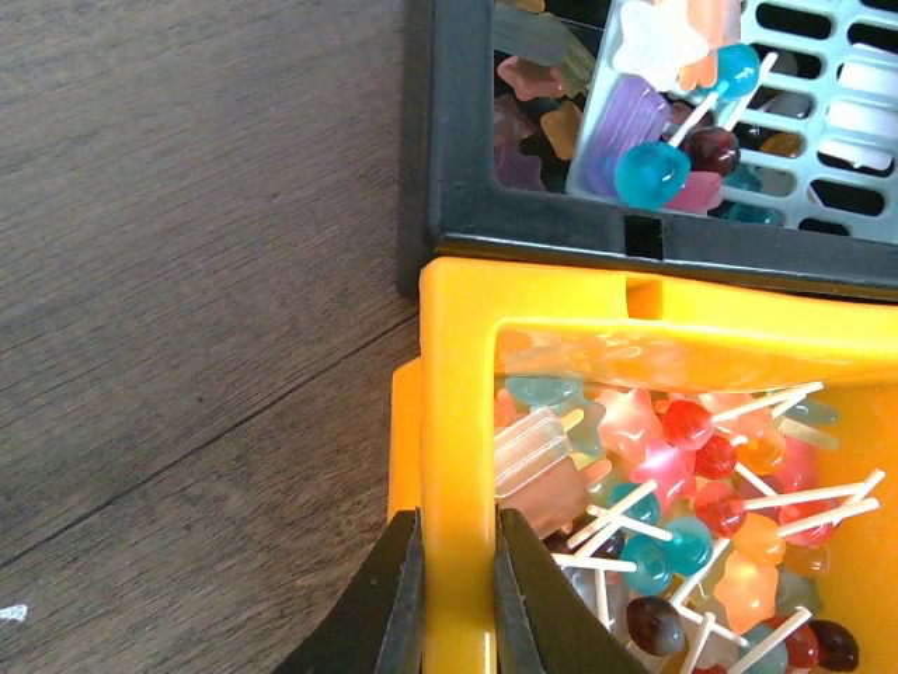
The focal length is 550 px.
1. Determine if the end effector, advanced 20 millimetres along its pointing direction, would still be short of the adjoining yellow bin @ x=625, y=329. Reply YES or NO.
NO
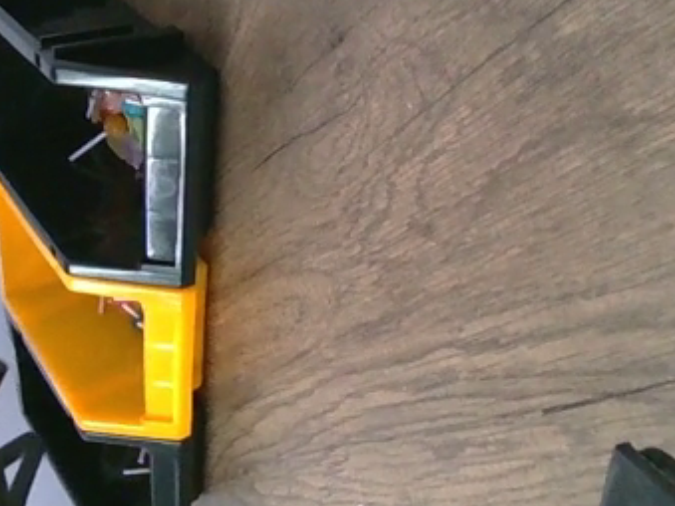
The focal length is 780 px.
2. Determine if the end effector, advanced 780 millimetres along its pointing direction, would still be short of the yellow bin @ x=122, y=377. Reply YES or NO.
NO
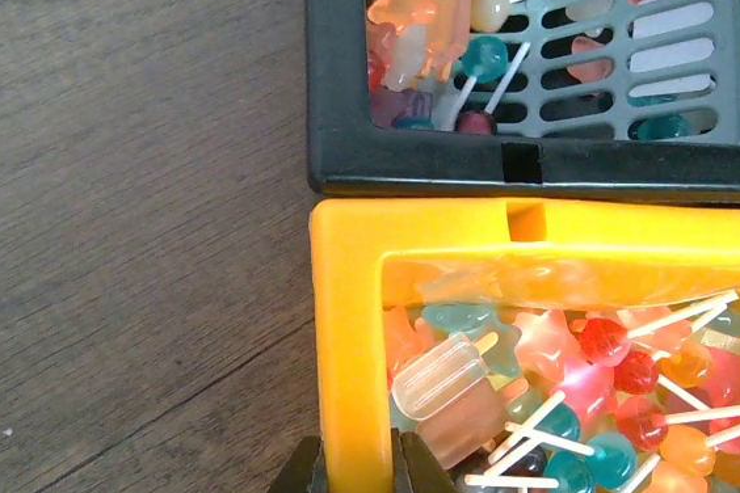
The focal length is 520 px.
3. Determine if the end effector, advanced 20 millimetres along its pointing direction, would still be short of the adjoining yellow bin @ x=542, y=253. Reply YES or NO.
NO
